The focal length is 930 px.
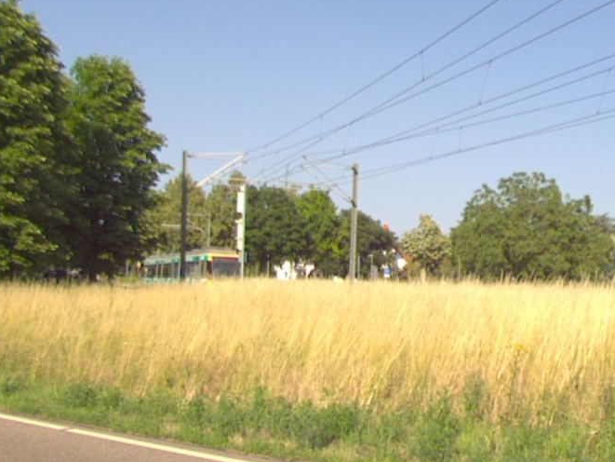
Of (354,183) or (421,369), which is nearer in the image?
(421,369)

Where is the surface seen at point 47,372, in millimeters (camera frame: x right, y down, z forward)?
(-3670, 1961, 13470)

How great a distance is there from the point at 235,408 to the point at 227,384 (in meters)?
1.69

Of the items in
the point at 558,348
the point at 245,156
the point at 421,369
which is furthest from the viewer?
the point at 245,156

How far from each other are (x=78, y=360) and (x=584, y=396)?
8.13 meters

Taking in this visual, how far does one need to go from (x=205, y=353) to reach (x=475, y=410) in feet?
15.0

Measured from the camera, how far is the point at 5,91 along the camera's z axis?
34.0 meters

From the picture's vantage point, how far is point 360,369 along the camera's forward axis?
9838mm

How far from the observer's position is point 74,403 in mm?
10688

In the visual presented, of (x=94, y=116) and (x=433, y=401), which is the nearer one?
(x=433, y=401)

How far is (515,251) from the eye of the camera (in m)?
77.8

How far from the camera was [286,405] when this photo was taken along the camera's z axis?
996 centimetres

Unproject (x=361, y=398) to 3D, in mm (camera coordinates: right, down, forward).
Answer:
(557, 1655, 9385)

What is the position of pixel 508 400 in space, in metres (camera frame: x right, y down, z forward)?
(1.81, 1.48, 8.14)

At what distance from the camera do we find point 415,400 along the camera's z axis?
8.82 meters

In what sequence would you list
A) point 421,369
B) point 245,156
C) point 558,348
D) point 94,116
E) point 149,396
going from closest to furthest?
point 558,348
point 421,369
point 149,396
point 94,116
point 245,156

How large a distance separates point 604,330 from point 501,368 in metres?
1.76

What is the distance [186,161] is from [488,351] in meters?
37.3

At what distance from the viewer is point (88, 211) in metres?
37.2

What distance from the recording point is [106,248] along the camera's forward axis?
3694 centimetres

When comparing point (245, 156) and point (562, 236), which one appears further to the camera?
point (562, 236)

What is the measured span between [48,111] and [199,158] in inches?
500

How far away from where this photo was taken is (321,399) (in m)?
9.79
